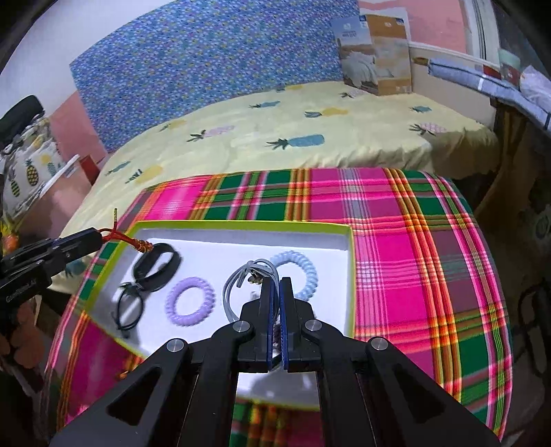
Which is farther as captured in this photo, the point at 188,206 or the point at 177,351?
the point at 188,206

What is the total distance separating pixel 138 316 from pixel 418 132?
81.4 centimetres

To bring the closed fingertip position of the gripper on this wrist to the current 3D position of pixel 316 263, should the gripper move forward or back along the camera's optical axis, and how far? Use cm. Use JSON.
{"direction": "forward", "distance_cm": 6.7}

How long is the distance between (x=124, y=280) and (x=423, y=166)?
2.411 feet

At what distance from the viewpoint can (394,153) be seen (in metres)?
0.469

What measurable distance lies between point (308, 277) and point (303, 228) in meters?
0.046

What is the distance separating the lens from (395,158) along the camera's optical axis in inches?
18.63

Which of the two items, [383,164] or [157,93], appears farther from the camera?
[157,93]

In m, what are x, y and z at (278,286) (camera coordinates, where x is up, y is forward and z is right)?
(-0.032, 0.120, 0.002)

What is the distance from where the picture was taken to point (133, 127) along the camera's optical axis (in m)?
1.035

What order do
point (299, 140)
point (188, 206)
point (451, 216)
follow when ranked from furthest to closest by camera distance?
point (299, 140) > point (188, 206) > point (451, 216)

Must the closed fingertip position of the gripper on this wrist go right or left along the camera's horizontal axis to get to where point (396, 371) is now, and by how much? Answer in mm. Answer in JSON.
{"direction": "right", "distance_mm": 41}

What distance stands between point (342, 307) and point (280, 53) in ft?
4.622

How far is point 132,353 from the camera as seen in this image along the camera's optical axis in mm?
155

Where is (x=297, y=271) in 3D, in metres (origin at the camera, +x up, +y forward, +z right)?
(-0.038, 0.195, 0.022)

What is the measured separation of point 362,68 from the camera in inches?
35.14

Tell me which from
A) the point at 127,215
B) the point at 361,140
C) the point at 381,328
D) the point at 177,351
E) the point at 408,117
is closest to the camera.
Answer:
the point at 177,351

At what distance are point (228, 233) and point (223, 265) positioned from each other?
3.5cm

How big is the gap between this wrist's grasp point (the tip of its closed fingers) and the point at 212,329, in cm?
8.4

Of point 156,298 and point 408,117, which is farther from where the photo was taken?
point 408,117

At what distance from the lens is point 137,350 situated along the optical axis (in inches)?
6.13

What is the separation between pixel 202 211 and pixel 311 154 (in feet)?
1.038

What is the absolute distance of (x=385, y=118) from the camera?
25.04 inches

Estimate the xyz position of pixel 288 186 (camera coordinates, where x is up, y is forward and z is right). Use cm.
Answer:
(6.1, 28.9, 2.0)

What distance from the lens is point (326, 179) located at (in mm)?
285

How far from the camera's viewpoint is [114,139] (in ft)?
3.389

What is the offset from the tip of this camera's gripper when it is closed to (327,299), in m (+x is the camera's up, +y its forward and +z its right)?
(-0.022, 0.041, 0.045)
